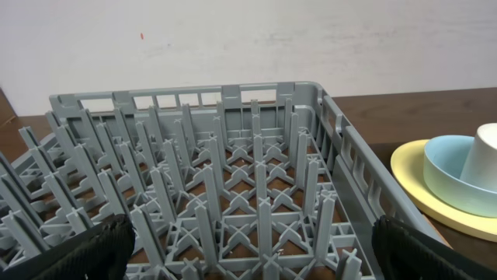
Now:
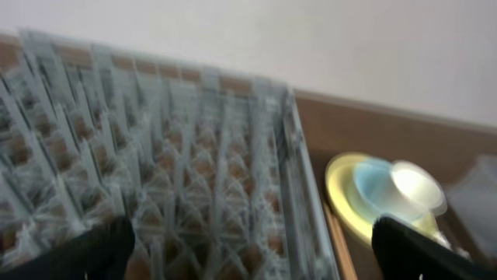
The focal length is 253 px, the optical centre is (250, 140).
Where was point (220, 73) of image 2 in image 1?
[240, 89]
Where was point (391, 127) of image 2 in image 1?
[450, 108]
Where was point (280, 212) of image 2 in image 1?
[346, 221]
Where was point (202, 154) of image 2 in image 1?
[237, 172]
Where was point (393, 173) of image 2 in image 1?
[479, 132]
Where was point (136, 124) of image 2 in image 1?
[163, 159]
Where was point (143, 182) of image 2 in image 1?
[175, 214]
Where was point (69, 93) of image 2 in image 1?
[96, 144]
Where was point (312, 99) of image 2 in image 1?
[346, 102]
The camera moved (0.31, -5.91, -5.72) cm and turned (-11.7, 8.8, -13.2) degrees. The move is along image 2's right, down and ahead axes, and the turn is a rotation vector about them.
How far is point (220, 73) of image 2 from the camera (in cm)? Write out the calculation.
Same point in image 1: (240, 89)
Lens distortion: small
Without the rotation = (240, 89) rotated by (11.7, -8.8, 13.2) degrees = (218, 26)
Shift in y = 26 - 73 = -47 px
Pixels from centre = 26 - 140 = -114 px
Depth = (focal length * move down - pixels from centre * move ahead) / shift = (253 * (-5.91) - (-114) * (-5.72)) / (-47) = (-1495.23 - 652.08) / (-47) = -2147.31 / (-47) = 45.7 cm
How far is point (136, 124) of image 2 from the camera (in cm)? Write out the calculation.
Same point in image 1: (163, 159)
Lens distortion: small
Without the rotation = (163, 159) rotated by (11.7, -8.8, 13.2) degrees = (119, 80)
Shift in y = 80 - 124 = -44 px
Pixels from centre = 80 - 140 = -60 px
Depth = (focal length * move down - pixels from centre * move ahead) / shift = (253 * (-5.91) - (-60) * (-5.72)) / (-44) = (-1495.23 - 343.2) / (-44) = -1838.43 / (-44) = 41.8 cm
